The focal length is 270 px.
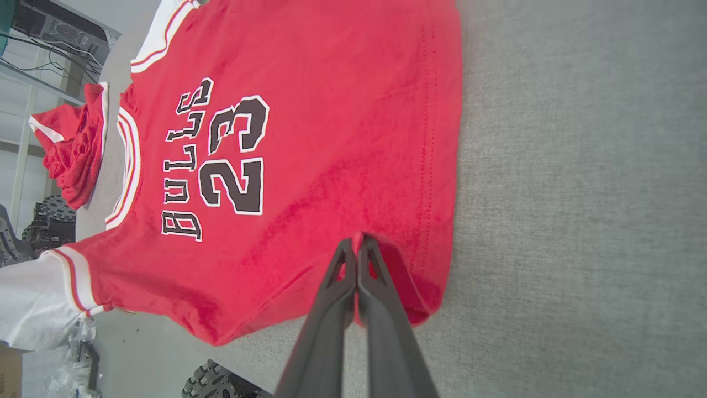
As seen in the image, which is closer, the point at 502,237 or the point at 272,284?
the point at 502,237

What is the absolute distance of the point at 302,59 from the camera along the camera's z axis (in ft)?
0.586

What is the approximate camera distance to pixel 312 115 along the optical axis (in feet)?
0.553

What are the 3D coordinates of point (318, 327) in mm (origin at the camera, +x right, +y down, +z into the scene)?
(-8, 25, 64)

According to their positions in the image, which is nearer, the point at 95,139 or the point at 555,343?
the point at 555,343

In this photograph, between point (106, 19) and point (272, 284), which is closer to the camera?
point (272, 284)

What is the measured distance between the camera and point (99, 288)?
0.246 meters

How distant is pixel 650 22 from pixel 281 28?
0.202 m

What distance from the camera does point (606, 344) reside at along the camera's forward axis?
0.097 metres

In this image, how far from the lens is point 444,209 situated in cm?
12.8

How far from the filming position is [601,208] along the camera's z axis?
0.102m

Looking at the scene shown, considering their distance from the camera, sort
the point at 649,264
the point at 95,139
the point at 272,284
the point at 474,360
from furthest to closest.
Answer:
1. the point at 95,139
2. the point at 272,284
3. the point at 474,360
4. the point at 649,264

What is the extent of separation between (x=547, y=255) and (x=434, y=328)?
2.30 inches

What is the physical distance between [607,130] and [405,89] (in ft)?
0.286

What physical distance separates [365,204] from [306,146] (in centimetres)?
5.7

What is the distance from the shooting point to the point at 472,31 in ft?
0.433

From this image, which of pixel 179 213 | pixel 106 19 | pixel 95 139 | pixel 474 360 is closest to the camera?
pixel 474 360

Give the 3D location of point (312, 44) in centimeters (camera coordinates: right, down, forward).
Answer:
(-2.7, -11.4, 17.5)

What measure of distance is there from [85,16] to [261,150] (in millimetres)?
1021

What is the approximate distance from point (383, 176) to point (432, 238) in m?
0.040

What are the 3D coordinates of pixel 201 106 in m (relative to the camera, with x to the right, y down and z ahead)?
(-0.135, -0.100, 0.239)

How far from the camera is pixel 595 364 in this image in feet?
0.321

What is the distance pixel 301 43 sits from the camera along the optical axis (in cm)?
18.1
